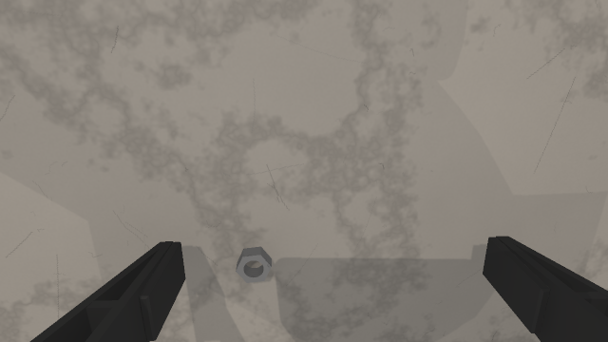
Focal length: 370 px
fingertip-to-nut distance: 0.028 meters
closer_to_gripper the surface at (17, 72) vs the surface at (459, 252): the surface at (459, 252)
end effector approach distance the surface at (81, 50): 0.007 meters
